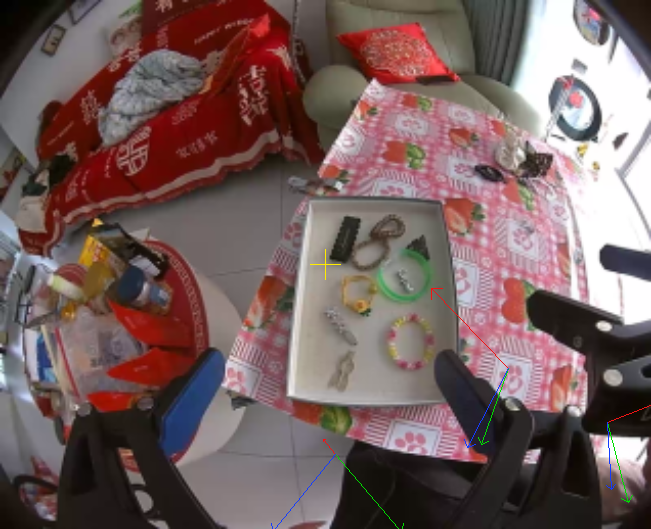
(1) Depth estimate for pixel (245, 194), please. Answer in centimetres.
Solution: 111.5 cm
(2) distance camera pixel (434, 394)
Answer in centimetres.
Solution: 27.8 cm
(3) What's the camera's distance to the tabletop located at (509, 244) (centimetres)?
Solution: 34.6 cm
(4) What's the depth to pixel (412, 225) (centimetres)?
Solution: 37.1 cm
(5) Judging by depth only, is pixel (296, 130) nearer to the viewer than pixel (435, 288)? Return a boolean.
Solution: false
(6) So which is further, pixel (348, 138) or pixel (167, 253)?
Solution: pixel (167, 253)
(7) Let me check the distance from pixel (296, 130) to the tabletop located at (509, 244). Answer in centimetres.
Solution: 91.0 cm
